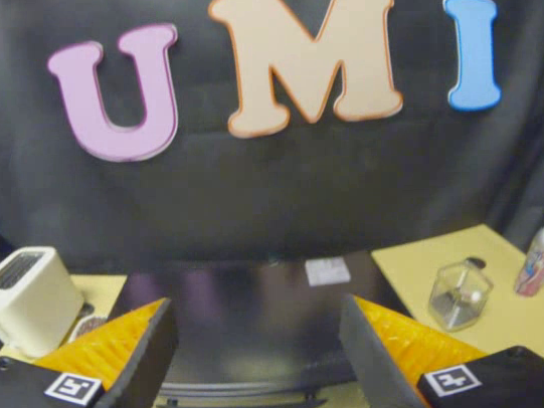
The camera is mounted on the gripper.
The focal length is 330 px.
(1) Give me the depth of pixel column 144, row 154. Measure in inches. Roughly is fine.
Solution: Around 25 in.
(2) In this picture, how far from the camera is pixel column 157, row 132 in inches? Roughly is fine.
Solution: Around 24 in.
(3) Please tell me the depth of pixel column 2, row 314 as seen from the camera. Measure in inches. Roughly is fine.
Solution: Around 14 in.
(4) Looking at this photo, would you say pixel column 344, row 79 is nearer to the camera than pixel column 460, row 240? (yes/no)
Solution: Yes.
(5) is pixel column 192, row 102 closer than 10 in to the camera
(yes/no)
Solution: No.
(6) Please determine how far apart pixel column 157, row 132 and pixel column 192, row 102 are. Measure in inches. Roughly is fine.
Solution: Around 4 in.
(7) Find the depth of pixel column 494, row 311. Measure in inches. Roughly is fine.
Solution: Around 19 in.
